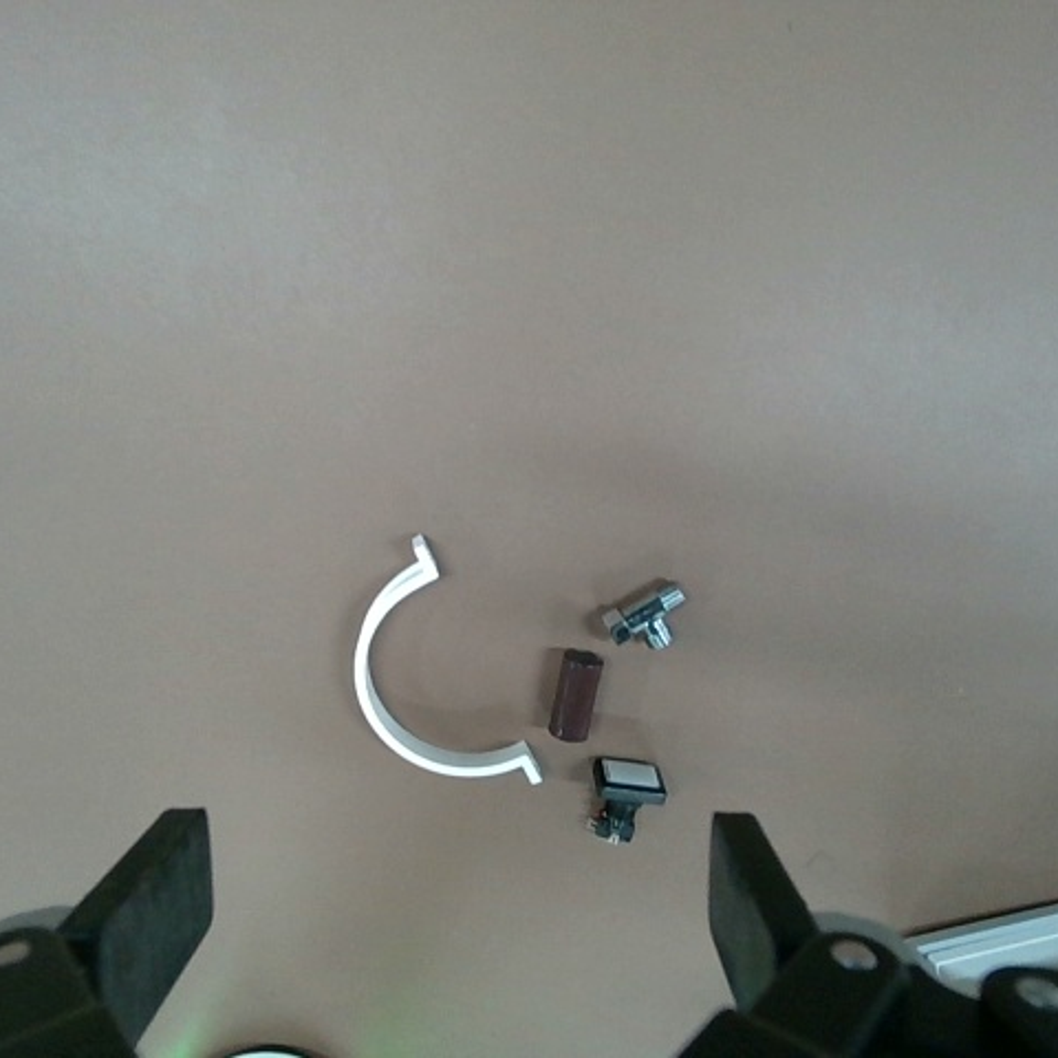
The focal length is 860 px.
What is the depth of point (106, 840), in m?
0.629
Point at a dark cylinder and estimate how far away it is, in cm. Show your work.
Position in the image: (583, 666)
Edge pixels: (566, 741), (585, 650)
Size in the image = √((585 - 566)² + (741 - 650)²) = 93 px
Physical size ≈ 6.8 cm
Distance from the camera = focal length · physical size / size in the image = 860 · 6.8 / 93 = 62.9 cm
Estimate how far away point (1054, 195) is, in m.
0.571
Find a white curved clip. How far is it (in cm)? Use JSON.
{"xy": [466, 765], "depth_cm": 61.8}
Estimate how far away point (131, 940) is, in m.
0.120
